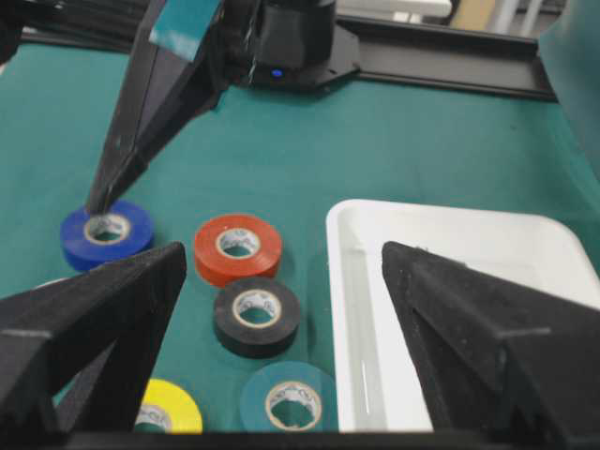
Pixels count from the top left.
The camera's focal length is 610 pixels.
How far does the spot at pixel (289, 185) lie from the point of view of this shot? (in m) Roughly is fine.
0.57 m.
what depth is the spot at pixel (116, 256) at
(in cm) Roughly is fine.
47 cm.
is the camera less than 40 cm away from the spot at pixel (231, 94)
No.
